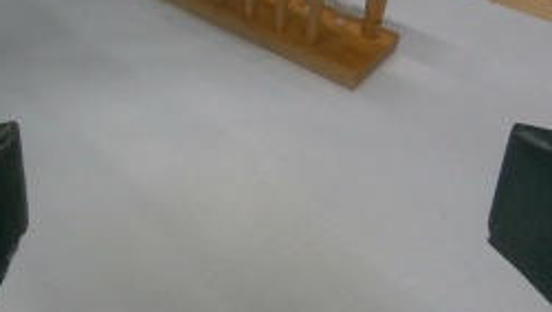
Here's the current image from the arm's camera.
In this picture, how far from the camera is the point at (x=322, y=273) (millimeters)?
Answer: 254 millimeters
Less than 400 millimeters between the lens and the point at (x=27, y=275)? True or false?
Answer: true
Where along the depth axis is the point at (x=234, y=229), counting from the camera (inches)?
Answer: 10.5 inches
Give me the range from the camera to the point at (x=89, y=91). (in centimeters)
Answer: 33.3 centimeters
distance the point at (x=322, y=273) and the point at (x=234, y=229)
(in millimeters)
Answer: 51 millimeters
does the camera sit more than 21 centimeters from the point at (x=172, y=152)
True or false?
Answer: true
